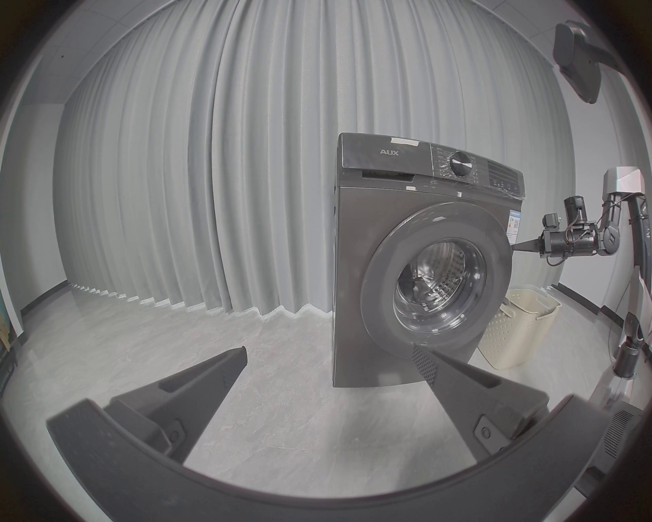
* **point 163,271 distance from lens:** 97.6 cm
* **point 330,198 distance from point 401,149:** 54.3 cm
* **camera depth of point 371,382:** 58.4 cm
